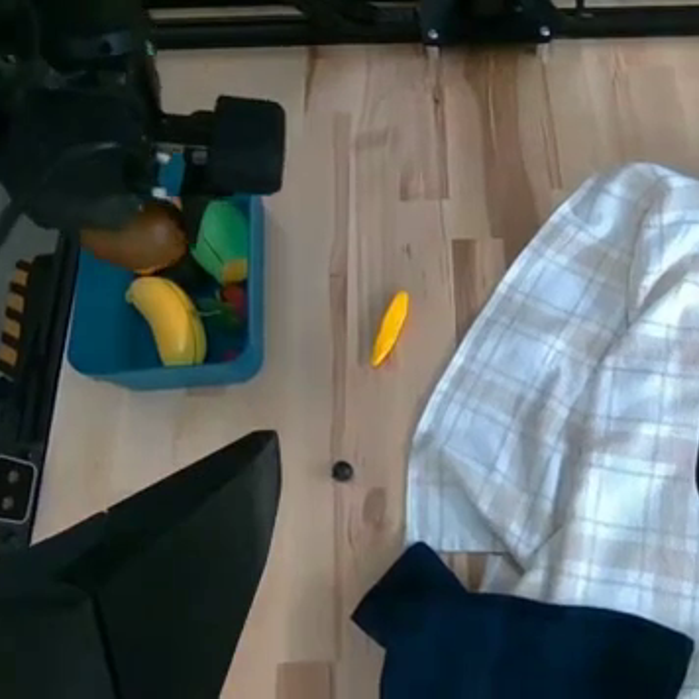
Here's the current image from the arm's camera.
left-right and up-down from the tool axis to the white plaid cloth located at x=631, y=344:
13.9 centimetres right / 11.5 centimetres down.
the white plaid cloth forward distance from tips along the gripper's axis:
36.3 centimetres.
